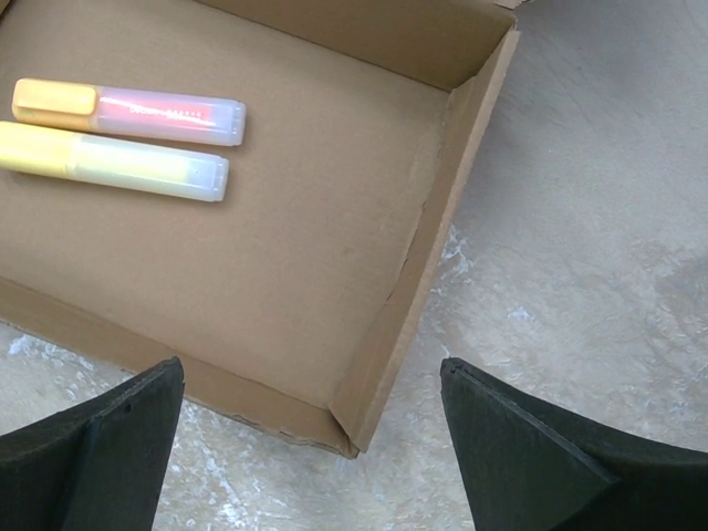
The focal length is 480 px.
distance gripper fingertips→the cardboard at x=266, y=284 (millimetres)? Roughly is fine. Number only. 101
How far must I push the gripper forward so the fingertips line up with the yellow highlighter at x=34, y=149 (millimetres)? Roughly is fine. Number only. 121
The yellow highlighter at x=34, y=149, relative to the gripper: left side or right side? left
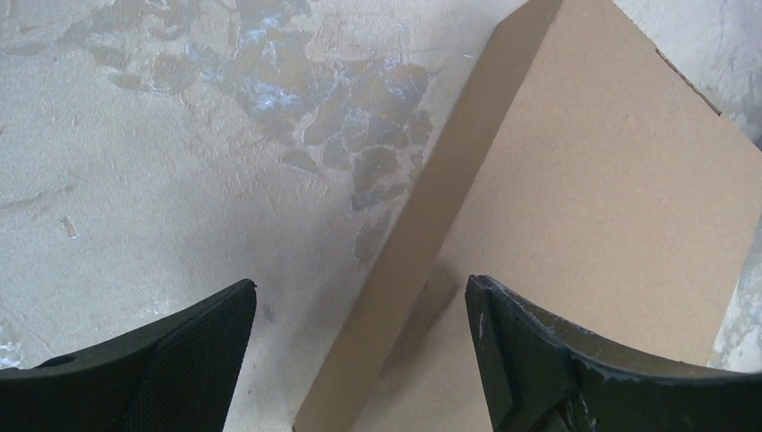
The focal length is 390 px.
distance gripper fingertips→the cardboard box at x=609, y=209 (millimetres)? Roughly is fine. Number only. 128
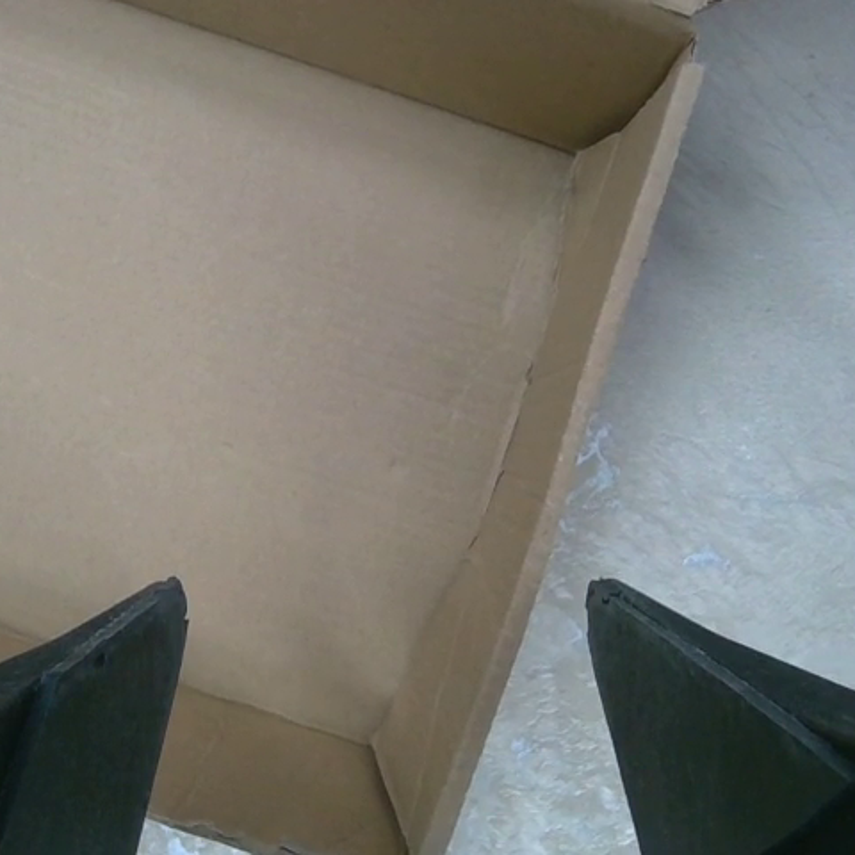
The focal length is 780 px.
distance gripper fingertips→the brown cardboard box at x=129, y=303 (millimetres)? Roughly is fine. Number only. 120
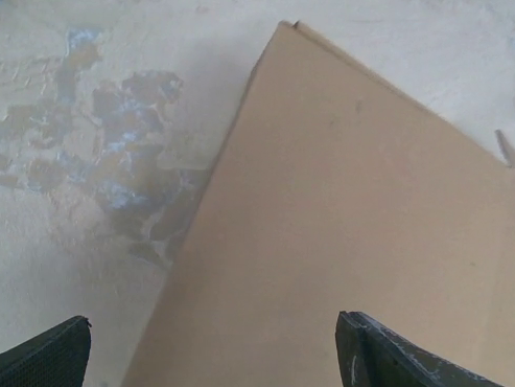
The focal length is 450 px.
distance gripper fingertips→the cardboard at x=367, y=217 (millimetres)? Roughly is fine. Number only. 134
